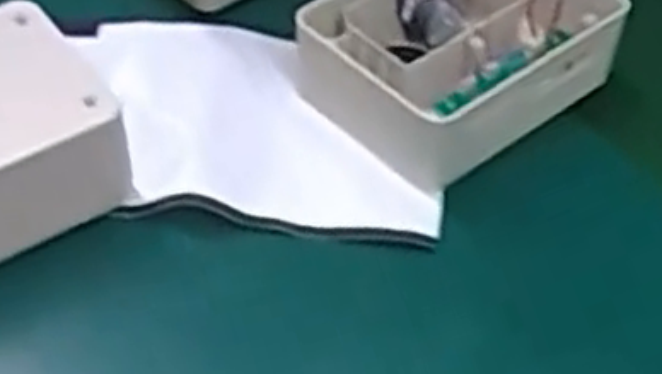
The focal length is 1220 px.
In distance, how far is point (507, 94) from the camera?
1.911ft

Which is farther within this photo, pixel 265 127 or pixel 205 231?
pixel 265 127

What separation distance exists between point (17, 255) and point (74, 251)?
0.084 ft

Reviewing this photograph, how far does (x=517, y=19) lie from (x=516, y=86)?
0.052 m

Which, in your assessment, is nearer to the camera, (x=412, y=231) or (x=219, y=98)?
(x=412, y=231)

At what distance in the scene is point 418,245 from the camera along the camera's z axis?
1.830 feet

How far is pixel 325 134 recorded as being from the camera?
614mm

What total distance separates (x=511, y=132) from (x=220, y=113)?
151 mm

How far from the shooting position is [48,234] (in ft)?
1.828

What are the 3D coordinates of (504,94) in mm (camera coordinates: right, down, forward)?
(82, -44, 580)

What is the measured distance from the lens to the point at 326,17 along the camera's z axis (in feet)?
1.988

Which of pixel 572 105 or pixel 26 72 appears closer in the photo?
pixel 26 72

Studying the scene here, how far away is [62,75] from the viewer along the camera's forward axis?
1.827ft

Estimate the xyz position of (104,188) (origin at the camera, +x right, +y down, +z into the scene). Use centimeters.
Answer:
(-10.5, 0.1, 55.9)

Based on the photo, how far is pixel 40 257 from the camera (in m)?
0.551

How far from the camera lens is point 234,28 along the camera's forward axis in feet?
2.131

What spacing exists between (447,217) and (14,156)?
0.200m

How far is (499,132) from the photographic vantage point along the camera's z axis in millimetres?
591

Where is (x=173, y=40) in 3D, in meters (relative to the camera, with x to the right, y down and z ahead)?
(-0.084, -0.079, 0.649)

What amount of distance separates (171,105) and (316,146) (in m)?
0.086

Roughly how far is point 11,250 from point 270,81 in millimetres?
164
